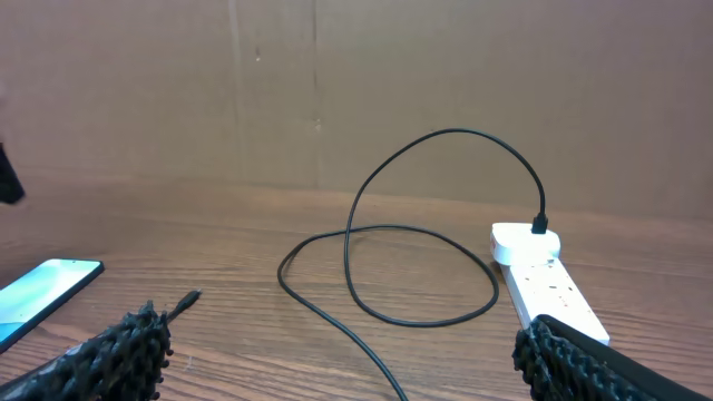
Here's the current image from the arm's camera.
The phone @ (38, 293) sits 0.44 metres from the gripper's fingertips.
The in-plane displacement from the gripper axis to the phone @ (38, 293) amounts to 0.34 metres left and 0.18 metres down.
